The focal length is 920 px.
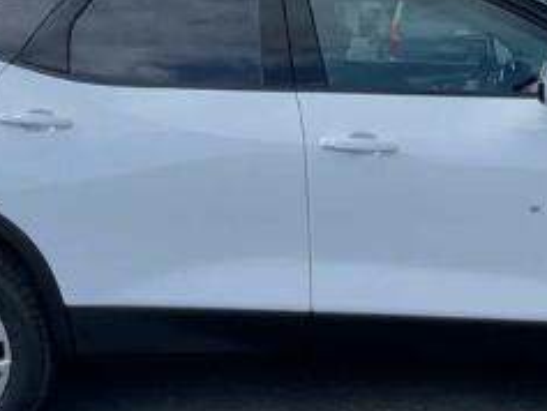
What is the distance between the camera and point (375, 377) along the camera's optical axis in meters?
3.92

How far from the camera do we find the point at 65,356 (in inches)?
137

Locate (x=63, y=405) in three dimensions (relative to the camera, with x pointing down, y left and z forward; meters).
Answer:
(0.80, 0.83, 3.87)

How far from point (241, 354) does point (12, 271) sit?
0.85m

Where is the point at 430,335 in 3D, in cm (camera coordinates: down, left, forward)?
(45, -54, 316)

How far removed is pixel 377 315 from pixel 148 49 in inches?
48.0

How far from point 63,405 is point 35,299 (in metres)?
0.66

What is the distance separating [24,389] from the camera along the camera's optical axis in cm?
342

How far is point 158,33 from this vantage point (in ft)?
10.8

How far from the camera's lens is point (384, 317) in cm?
316

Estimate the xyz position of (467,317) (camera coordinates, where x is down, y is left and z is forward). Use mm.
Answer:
(381, -661, 3096)

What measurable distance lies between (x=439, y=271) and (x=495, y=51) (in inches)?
31.4

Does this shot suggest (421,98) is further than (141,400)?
No

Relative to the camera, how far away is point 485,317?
3.09 meters

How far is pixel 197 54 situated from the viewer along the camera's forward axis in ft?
10.7

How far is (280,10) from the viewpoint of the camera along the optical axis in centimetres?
325

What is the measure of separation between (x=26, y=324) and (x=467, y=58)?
1803mm

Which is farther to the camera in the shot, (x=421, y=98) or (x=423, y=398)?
(x=423, y=398)

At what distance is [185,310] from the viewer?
3.29 m

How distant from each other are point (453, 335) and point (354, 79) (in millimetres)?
945
